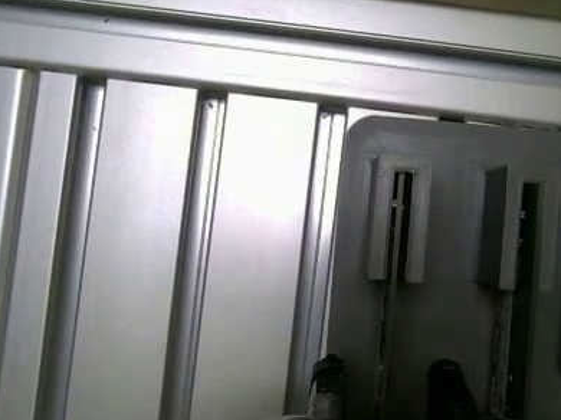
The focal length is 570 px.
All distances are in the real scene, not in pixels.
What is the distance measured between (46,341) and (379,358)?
106 mm

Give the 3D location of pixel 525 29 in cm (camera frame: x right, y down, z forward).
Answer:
(8.2, -6.0, 18.1)

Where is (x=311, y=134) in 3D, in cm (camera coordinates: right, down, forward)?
(1.0, -2.5, 18.6)

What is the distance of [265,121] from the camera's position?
0.613 feet

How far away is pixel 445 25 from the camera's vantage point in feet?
0.598

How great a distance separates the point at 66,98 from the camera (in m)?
0.191

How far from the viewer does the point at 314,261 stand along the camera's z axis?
0.185m

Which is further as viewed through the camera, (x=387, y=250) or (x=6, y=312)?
(x=6, y=312)

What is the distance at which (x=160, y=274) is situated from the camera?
0.187m

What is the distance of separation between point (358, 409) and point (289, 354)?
29 millimetres

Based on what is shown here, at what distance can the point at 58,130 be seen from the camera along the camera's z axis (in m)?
0.191

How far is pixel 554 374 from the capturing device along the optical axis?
0.544ft

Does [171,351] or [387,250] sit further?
[171,351]

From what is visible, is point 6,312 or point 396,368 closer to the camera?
point 396,368

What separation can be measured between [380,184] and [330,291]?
0.039m

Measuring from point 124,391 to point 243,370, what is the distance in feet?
0.126

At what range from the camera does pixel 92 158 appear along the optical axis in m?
0.192

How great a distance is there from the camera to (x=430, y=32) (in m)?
0.183

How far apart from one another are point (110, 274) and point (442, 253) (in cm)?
10.6

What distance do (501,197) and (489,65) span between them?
0.179 feet

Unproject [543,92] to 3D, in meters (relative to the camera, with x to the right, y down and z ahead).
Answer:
(0.087, -0.039, 0.180)
